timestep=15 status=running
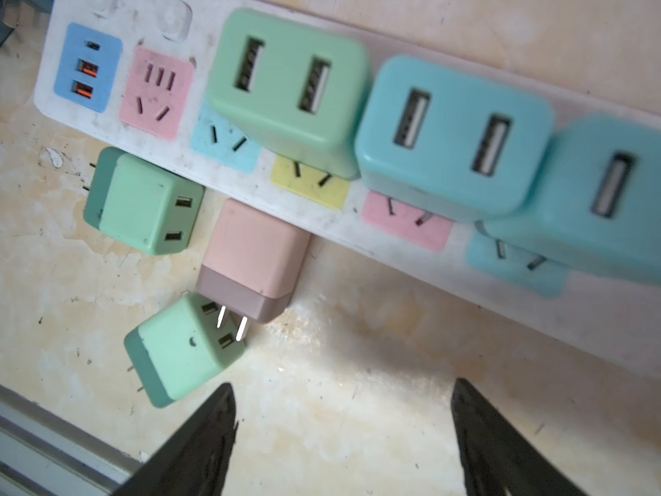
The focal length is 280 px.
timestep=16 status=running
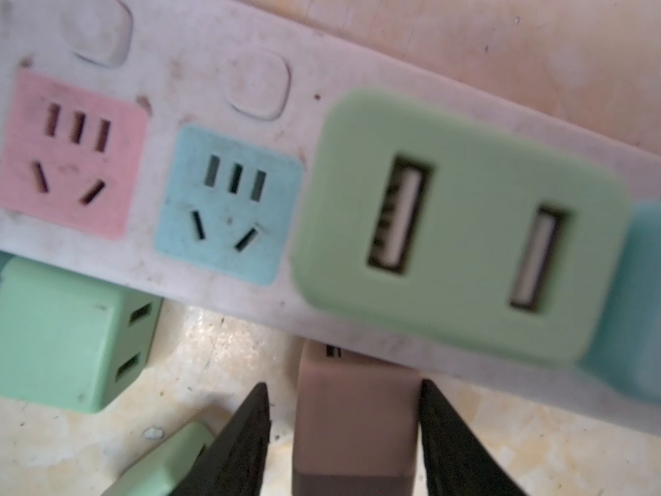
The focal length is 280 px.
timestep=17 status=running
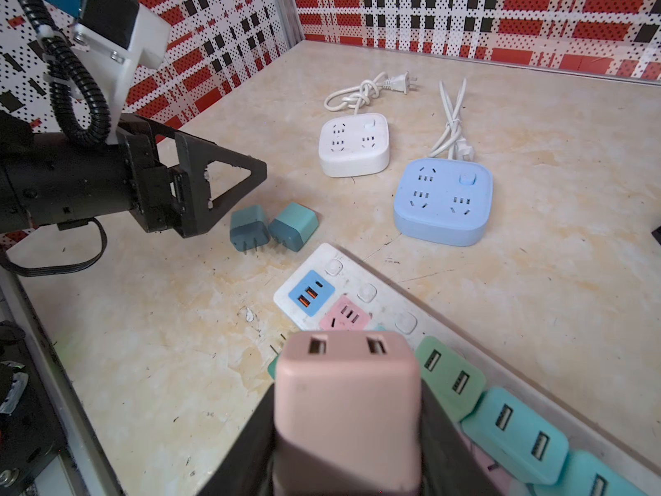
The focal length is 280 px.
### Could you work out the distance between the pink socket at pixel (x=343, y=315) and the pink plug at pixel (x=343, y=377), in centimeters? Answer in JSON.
{"estimate_cm": 17.1}

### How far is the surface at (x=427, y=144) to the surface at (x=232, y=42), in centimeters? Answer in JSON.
{"estimate_cm": 53.8}

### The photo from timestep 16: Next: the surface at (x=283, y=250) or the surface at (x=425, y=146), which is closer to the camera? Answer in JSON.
{"estimate": "surface at (x=425, y=146)"}

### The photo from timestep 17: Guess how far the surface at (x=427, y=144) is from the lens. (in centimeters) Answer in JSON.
{"estimate_cm": 39.0}

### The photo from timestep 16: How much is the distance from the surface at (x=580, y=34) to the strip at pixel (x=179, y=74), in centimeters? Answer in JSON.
{"estimate_cm": 14.3}

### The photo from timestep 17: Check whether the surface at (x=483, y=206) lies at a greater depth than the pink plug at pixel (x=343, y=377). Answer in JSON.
{"estimate": true}

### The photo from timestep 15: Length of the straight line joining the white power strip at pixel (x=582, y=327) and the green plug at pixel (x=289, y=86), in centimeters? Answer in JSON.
{"estimate_cm": 12.0}

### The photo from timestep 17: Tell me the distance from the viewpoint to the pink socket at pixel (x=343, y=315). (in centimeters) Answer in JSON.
{"estimate_cm": 24.5}

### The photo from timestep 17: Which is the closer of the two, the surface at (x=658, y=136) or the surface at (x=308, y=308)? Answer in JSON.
{"estimate": "surface at (x=308, y=308)"}

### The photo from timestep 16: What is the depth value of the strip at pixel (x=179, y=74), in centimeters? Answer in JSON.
{"estimate_cm": 7.3}

